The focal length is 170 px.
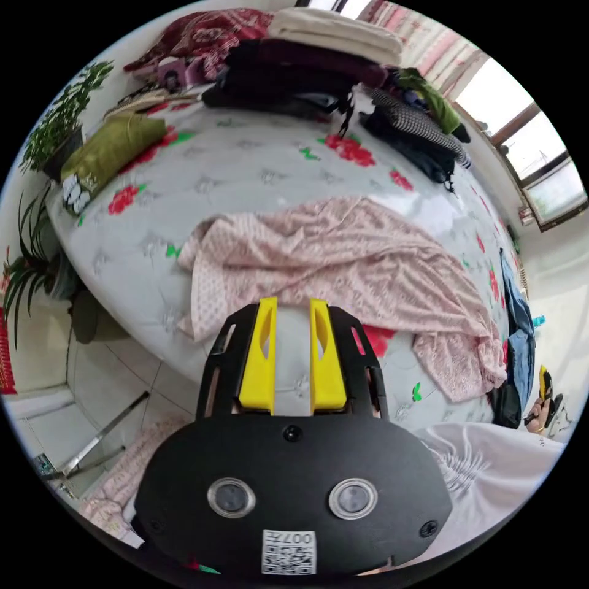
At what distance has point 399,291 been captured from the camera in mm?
273

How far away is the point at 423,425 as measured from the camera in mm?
237

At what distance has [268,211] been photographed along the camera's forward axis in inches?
9.99

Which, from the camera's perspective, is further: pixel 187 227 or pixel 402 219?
pixel 402 219

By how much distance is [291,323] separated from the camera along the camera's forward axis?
0.740 ft

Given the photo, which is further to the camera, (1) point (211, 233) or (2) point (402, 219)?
(2) point (402, 219)

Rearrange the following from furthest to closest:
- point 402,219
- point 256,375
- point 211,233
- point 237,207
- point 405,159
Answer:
point 405,159, point 402,219, point 237,207, point 211,233, point 256,375

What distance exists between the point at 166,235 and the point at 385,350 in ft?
1.281

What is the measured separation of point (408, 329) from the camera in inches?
10.29

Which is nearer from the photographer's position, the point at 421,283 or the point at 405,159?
the point at 421,283

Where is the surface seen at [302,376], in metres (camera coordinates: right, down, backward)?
(0.009, 0.101, -0.213)

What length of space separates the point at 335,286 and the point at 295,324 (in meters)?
0.082

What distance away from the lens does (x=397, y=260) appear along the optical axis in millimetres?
287

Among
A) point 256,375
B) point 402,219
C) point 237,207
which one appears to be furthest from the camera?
point 402,219

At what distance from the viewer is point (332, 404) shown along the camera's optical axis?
2.38 inches

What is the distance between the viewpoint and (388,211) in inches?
12.24

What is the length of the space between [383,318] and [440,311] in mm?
167

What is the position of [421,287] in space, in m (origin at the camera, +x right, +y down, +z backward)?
(0.247, -0.022, -0.287)

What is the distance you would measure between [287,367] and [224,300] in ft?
0.383

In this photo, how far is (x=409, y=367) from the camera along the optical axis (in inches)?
9.96

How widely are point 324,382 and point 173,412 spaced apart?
4.206ft

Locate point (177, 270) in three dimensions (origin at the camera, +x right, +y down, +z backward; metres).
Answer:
(-0.164, -0.040, -0.206)

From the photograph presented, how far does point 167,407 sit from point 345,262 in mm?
1296
